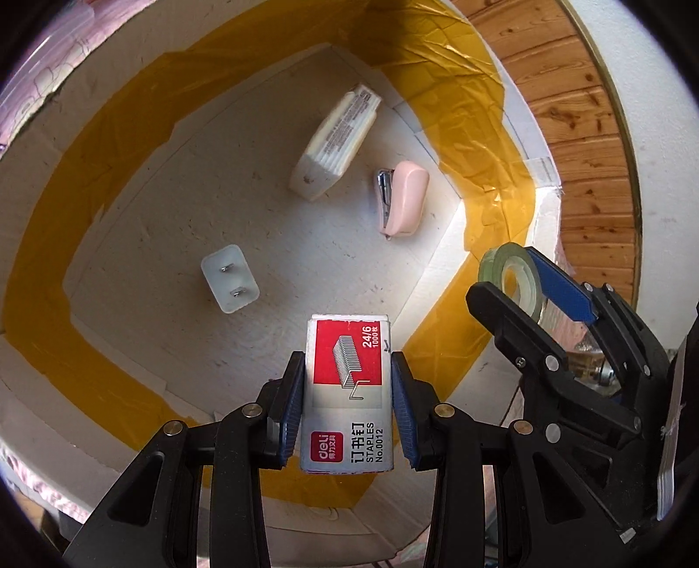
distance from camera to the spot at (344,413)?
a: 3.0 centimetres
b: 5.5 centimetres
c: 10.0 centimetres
c
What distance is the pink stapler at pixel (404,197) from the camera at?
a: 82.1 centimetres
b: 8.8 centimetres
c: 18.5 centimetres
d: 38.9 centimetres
c
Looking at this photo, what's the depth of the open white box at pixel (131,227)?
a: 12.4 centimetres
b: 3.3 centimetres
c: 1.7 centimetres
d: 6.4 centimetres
a
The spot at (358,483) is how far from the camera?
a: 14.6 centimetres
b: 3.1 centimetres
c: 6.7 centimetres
a
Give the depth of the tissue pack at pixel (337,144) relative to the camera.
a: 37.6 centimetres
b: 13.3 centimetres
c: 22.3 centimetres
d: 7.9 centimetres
b
